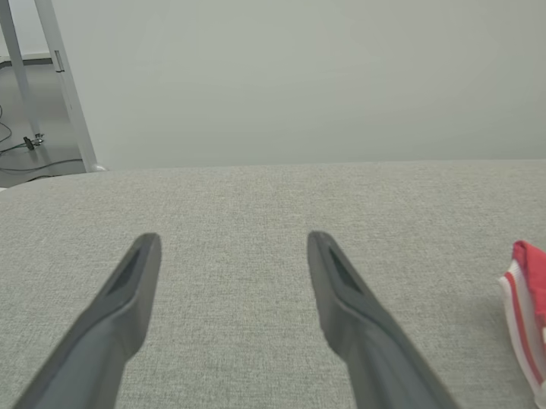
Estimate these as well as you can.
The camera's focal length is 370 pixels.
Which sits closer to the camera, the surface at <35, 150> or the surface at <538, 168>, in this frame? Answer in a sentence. Of the surface at <35, 150> and the surface at <538, 168>, nearest the camera position is the surface at <538, 168>.
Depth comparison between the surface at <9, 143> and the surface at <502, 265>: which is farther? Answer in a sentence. Between the surface at <9, 143> and the surface at <502, 265>, the more distant from the lens is the surface at <9, 143>.
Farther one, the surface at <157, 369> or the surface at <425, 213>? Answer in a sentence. Comparing the surface at <157, 369> with the surface at <425, 213>, the object at greater depth is the surface at <425, 213>.
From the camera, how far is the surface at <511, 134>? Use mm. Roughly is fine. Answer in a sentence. The image puts the surface at <511, 134> at a depth of 646 millimetres.
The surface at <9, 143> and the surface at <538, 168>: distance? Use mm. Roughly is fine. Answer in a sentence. The Euclidean distance from the surface at <9, 143> to the surface at <538, 168> measures 1717 millimetres.
